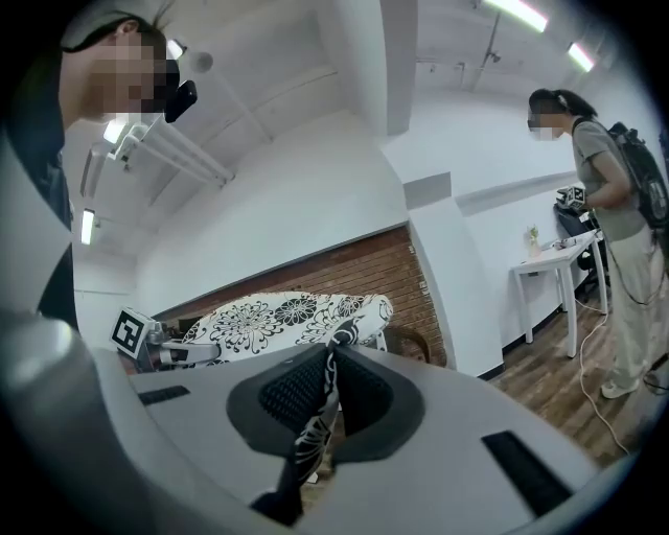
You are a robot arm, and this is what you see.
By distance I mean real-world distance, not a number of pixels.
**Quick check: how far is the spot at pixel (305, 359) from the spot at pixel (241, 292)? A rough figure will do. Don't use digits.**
One hundred eighty-seven centimetres.

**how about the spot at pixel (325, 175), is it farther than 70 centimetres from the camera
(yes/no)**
Yes.

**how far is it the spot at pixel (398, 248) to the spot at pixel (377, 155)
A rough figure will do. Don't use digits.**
Ninety-four centimetres.

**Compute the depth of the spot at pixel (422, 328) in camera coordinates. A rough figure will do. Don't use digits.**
One hundred seventeen centimetres.

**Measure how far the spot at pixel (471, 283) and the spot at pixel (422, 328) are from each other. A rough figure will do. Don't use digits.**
Fifty-three centimetres.

